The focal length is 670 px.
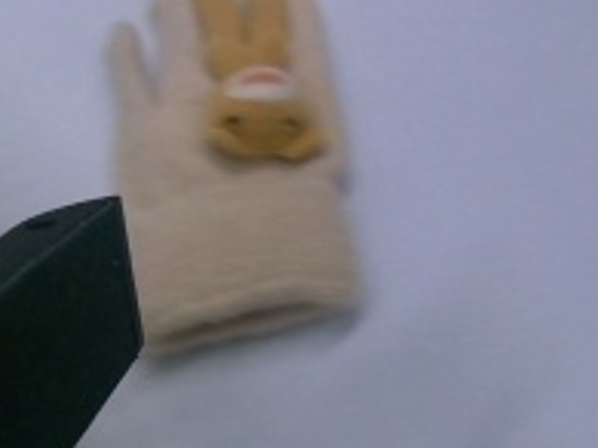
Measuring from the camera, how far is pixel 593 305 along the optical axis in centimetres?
21.4

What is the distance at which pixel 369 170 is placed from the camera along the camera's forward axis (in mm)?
263

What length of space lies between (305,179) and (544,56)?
133 mm

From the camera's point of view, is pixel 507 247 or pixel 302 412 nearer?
pixel 302 412

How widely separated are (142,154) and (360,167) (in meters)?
0.08

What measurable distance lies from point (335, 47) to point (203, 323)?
15.4 cm

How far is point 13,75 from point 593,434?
284 mm

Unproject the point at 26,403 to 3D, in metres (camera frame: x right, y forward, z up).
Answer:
(-0.026, 0.070, -0.018)

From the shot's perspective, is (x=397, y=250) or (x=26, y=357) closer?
(x=26, y=357)

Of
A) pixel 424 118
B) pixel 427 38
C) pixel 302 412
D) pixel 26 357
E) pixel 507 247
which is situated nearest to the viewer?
pixel 26 357

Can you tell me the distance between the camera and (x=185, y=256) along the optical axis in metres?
0.22

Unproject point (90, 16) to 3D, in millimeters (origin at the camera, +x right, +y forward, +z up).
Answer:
(-98, 345, 100)

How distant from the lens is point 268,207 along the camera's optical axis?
23.3cm

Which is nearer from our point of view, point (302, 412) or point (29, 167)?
point (302, 412)

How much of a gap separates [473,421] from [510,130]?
127 mm

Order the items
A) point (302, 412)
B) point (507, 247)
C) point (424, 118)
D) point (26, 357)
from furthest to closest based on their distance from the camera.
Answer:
1. point (424, 118)
2. point (507, 247)
3. point (302, 412)
4. point (26, 357)

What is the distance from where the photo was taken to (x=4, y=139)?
0.975 feet

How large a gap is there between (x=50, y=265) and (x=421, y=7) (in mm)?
285

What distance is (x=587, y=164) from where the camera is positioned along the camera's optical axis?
25.1 centimetres

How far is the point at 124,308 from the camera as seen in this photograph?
0.281 ft

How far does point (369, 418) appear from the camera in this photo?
20.2 cm

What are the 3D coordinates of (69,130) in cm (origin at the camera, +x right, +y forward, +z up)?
(-9.3, 29.7, 3.9)

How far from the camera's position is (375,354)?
0.21m
